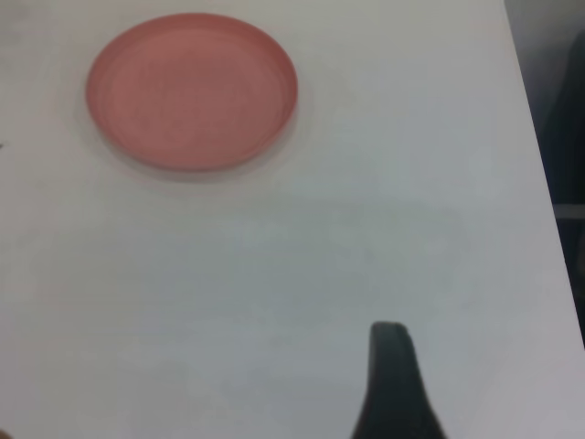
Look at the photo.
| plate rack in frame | No. |
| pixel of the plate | (192, 90) |
